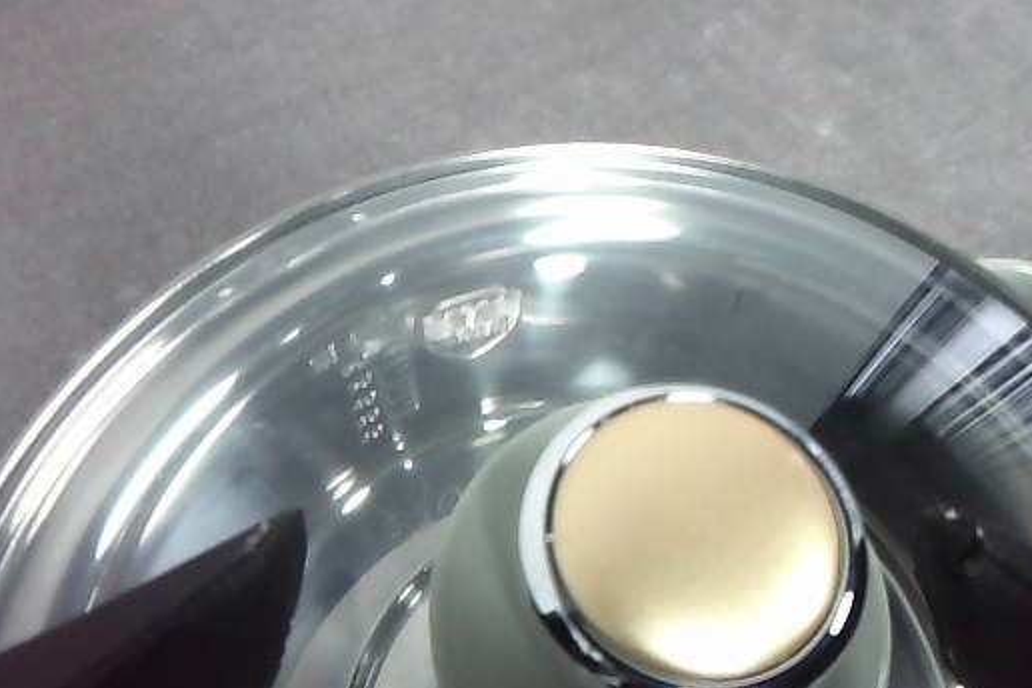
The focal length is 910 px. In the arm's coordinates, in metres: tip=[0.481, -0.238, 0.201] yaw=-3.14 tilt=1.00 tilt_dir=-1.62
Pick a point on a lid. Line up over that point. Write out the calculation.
Lid: pixel (335, 371)
Where the gripper would land: (614, 534)
Offset right in the image ≈ -0.061 m
Offset up in the image ≈ 0.065 m
Image right, in the arm's axes = (cos(yaw), sin(yaw)) = (cos(-3.14), sin(-3.14)) = (-1.000, -0.002)
Image up, in the arm's axes = (-sin(yaw), cos(yaw)) = (0.002, -1.000)
Move = offset right × image right + offset up × image up = -0.061 × (-1.000, -0.002) + 0.065 × (0.002, -1.000) = (0.061, -0.065) m
Target = tip + move = (0.481, -0.238) + (0.061, -0.065) = (0.542, -0.303) m
Distance to move = √(0.061² + (-0.065)²) = 0.089 m
Lined up already (within 0.02 m)? 0.089 ≥ 0.02, so no
